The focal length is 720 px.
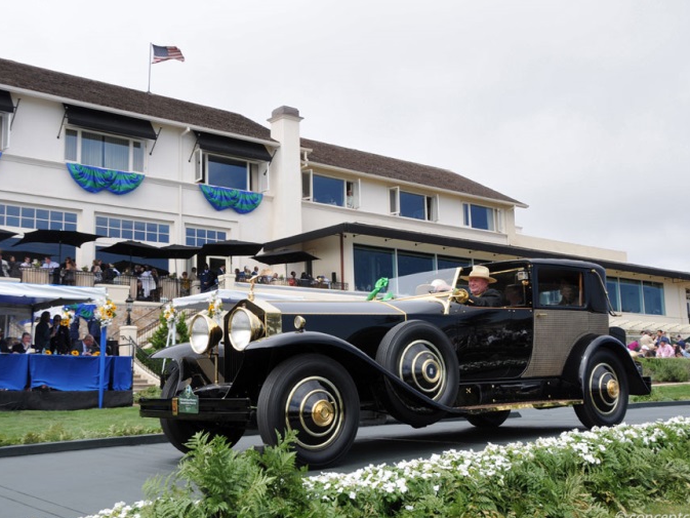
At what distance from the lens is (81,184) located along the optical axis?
1084 inches

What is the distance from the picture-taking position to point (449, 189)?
133 ft

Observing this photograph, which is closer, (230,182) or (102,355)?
(102,355)

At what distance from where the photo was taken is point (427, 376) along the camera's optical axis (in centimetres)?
683

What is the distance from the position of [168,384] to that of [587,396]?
4588 mm

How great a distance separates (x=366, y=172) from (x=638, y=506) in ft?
106

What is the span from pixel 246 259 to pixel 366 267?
5414mm

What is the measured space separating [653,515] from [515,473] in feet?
3.24

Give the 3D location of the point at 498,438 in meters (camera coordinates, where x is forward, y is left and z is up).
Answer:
(8.18, -1.73, -2.02)

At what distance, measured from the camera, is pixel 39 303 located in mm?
17858

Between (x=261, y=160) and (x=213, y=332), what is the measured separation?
88.3ft

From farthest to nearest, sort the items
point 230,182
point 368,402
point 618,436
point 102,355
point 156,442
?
point 230,182 → point 102,355 → point 156,442 → point 368,402 → point 618,436

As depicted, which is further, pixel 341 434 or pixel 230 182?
pixel 230 182

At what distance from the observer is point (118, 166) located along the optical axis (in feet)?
95.9

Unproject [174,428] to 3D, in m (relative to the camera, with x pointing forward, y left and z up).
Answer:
(7.15, 1.69, -1.68)

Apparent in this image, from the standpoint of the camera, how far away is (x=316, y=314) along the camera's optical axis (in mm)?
6875

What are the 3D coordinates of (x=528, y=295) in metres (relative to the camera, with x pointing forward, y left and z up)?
(8.28, -2.10, -0.42)

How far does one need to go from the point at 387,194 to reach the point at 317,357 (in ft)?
107

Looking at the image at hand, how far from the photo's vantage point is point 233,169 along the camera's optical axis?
32.9 metres

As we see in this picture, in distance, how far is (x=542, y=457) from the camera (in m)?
5.19

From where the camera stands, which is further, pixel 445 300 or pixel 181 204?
pixel 181 204

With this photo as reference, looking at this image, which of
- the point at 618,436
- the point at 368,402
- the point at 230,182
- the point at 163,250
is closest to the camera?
the point at 618,436

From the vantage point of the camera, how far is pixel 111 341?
20846mm
